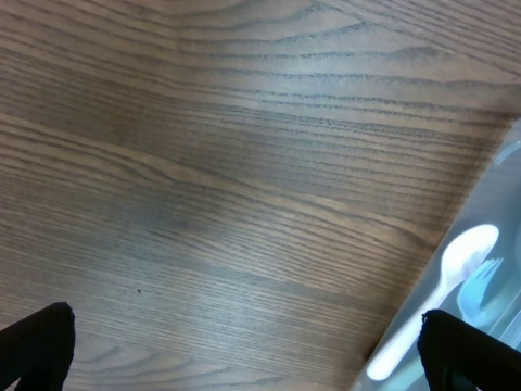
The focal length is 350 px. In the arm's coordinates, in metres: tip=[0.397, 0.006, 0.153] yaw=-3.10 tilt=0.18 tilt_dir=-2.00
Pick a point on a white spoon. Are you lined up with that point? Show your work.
White spoon: pixel (467, 251)
Going straight down, the gripper lands at: (230, 178)
Offset right in the picture ≈ 0.181 m
Offset up in the picture ≈ -0.058 m
Picture right, in the arm's axes = (cos(yaw), sin(yaw)) = (cos(-3.10), sin(-3.10)) = (-0.999, -0.042)
Picture up, in the arm's axes = (-sin(yaw), cos(yaw)) = (0.042, -0.999)
Move = offset right × picture right + offset up × picture up = 0.181 × (-0.999, -0.042) + (-0.058) × (0.042, -0.999) = (-0.183, 0.050) m
Target = tip + move = (0.397, 0.006) + (-0.183, 0.050) = (0.214, 0.056) m
Distance to move = √((-0.183)² + 0.050²) = 0.190 m
Lined up (within 0.02 m)? 0.190 ≥ 0.02, so no
